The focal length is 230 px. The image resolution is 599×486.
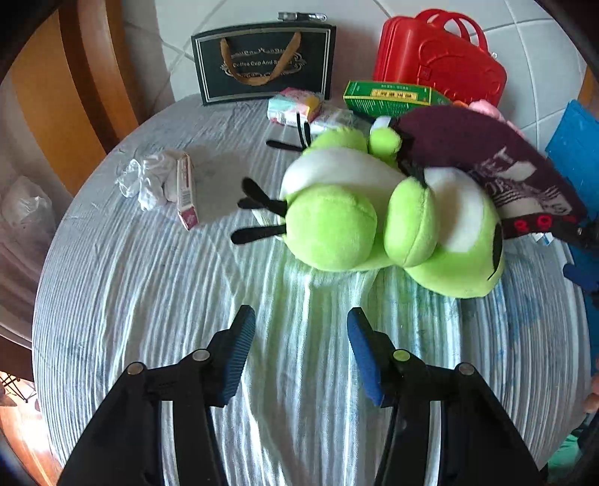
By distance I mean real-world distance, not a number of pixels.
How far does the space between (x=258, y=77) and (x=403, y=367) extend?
0.49m

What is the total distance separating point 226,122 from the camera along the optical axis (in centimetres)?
35.4

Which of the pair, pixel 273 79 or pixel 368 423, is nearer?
pixel 368 423

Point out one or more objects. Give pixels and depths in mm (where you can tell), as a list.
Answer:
- green box [389, 97]: 303 mm
- crumpled white wad [146, 179]: 243 mm
- striped tablecloth [149, 299]: 191 mm
- black gift bag [262, 63]: 331 mm
- red plastic case [438, 63]
- maroon knit hat [468, 149]: 108 mm

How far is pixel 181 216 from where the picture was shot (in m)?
0.21

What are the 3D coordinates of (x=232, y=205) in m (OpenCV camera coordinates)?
(-0.075, -0.054, 0.250)

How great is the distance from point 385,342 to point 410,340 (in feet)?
0.40

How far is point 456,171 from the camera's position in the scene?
12.2 centimetres

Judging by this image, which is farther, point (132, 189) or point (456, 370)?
point (132, 189)

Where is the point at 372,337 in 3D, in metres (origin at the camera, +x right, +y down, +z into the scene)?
(0.031, 0.036, 0.089)

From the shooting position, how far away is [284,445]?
133 mm

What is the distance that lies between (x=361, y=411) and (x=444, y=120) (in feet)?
0.73

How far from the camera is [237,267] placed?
21.2 cm

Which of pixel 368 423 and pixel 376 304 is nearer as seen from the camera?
pixel 368 423

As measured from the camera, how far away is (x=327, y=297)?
0.20 m

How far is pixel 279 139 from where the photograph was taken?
32.2 cm

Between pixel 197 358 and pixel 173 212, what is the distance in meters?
0.23

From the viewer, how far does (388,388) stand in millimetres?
63
